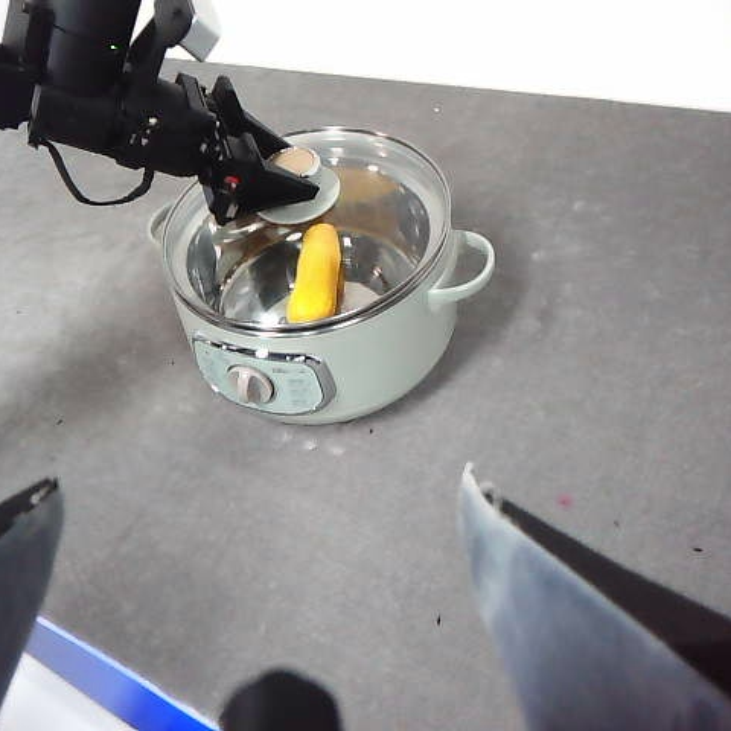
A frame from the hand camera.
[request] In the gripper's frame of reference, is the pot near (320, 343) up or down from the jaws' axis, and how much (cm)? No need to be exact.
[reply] Down 9 centimeters
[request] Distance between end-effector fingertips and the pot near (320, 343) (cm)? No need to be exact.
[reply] Approximately 37 centimeters
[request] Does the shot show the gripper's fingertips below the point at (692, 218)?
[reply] Yes
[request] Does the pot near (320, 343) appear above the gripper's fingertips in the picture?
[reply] Yes
